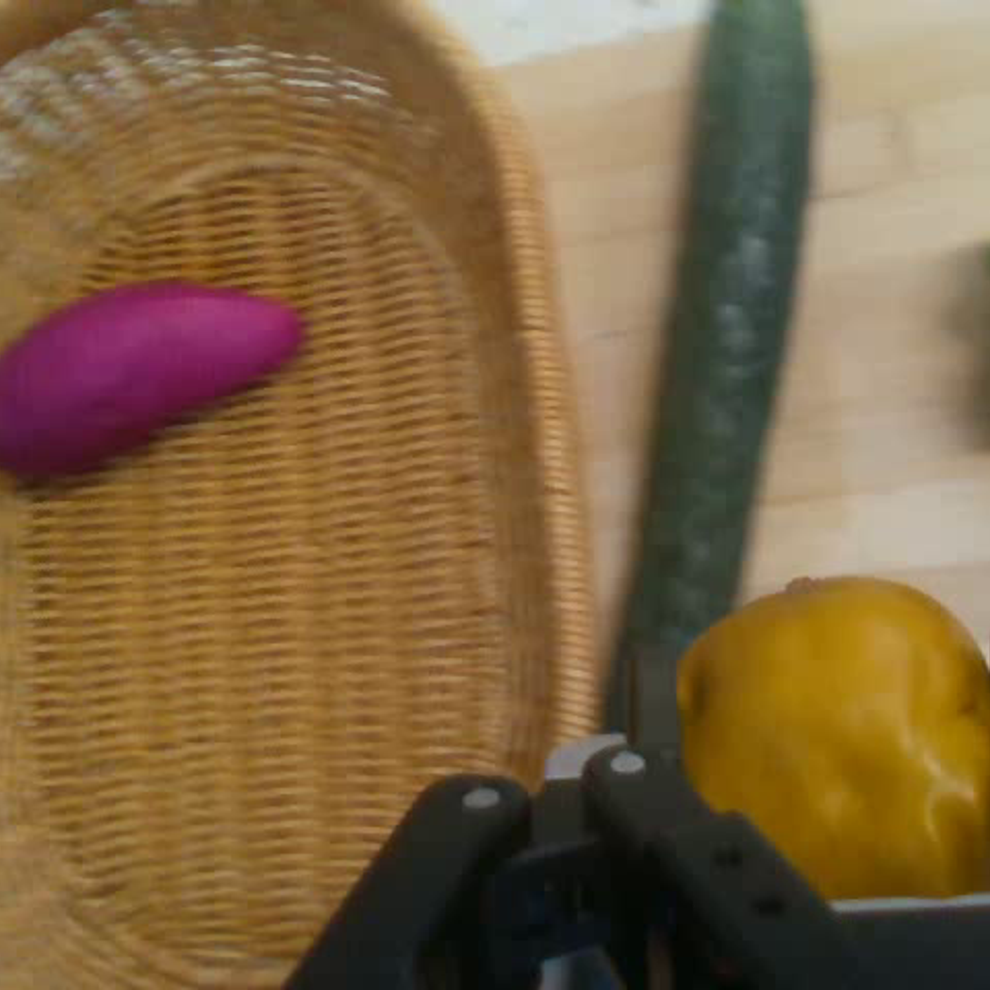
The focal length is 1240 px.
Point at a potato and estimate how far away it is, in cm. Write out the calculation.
Location: (126, 359)
Endpoints: (93, 297), (160, 425)
Size in the image = sqrt((160 - 93)**2 + (425 - 297)**2) = 144 px
Physical size ~ 4.4 cm
Depth = focal length * physical size / size in the image = 1240 * 4.4 / 144 = 37.9 cm
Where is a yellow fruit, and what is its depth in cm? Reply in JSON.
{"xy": [842, 716], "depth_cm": 15.8}
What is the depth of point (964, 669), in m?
0.168
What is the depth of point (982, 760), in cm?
15.8
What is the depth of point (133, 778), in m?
0.407
